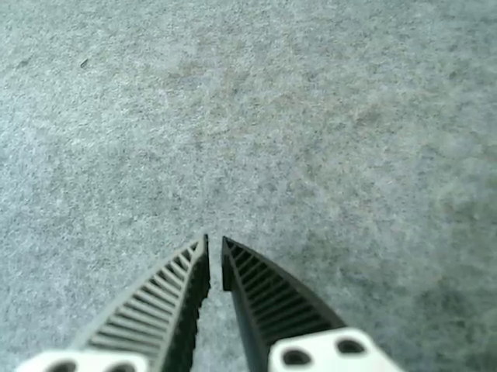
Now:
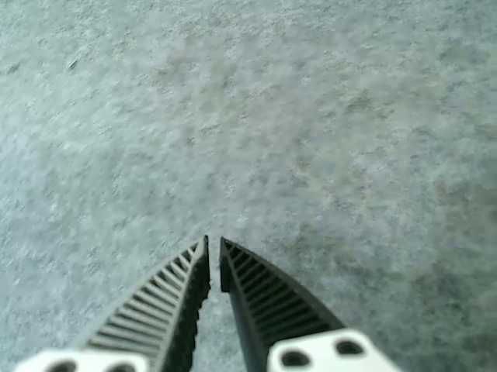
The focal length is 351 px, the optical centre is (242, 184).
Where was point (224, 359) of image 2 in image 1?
[225, 363]
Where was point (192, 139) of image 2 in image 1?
[201, 144]
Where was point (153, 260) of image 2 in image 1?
[157, 260]
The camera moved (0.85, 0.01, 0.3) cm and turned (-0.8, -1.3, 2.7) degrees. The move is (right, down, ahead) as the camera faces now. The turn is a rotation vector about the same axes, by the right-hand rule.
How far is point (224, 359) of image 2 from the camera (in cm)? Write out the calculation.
Match in image 1: (225, 363)
Lens distortion: small
Without the rotation = (225, 363) rotated by (0.8, 1.3, -2.7) degrees = (241, 357)
Parallax in x = 241 - 224 = 17 px
Pixels from centre = 241 - 242 = -1 px
Depth = (focal length · move right - pixels from centre · move ahead) / parallax = (351 · 0.85 - (-1) · 0.3) / 17 = (298.35 - (-0.3)) / 17 = 298.65 / 17 = 17.6 cm
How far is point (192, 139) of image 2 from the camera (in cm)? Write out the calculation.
Match in image 1: (201, 144)
Lens distortion: small
Without the rotation = (201, 144) rotated by (0.8, 1.3, -2.7) degrees = (207, 141)
Parallax in x = 207 - 192 = 15 px
Pixels from centre = 207 - 242 = -35 px
Depth = (focal length · move right - pixels from centre · move ahead) / parallax = (351 · 0.85 - (-35) · 0.3) / 15 = (298.35 - (-10.5)) / 15 = 308.85 / 15 = 20.6 cm
